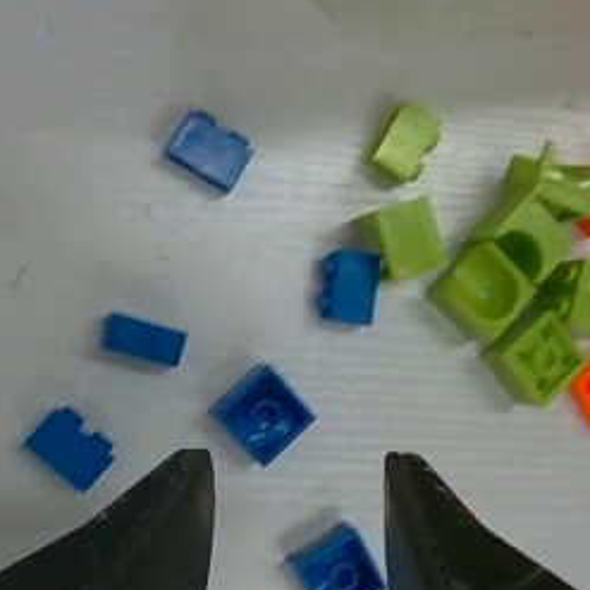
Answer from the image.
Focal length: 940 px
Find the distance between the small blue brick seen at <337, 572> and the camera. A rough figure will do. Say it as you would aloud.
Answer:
two hundred three millimetres
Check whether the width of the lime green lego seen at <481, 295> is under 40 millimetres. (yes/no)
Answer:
yes
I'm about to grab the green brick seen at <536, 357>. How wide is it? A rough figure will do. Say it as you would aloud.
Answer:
nineteen millimetres
